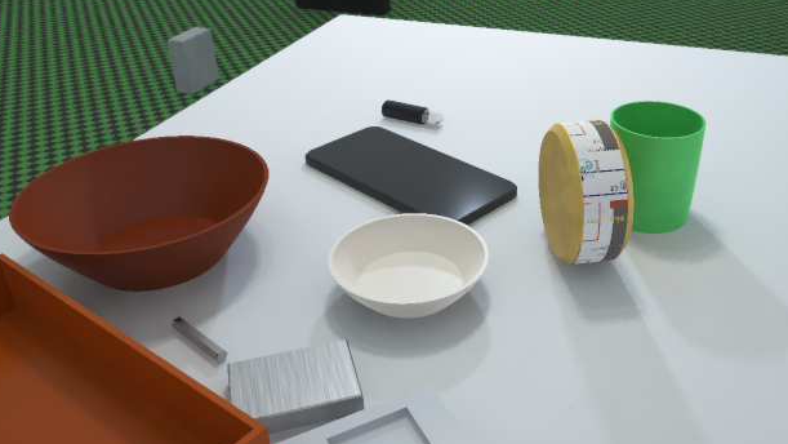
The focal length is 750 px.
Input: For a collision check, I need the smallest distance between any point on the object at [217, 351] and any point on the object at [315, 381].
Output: 1.5 centimeters
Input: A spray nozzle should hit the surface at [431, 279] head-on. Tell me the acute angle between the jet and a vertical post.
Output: 0°
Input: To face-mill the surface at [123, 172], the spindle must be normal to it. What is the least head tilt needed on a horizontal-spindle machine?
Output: 33°
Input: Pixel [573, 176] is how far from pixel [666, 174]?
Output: 8.6 centimeters
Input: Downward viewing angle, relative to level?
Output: 31°
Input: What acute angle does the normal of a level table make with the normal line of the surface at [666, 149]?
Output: 90°
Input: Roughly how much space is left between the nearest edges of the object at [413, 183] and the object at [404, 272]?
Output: 2.3 centimeters
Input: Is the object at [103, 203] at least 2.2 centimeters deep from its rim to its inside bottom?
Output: yes
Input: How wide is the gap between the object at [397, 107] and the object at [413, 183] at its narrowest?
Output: 2.8 centimeters
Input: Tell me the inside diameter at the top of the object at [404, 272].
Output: 8.7 centimeters
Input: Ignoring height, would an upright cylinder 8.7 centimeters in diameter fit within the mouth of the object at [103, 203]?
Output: yes
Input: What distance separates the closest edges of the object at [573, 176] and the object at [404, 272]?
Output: 4.5 centimeters
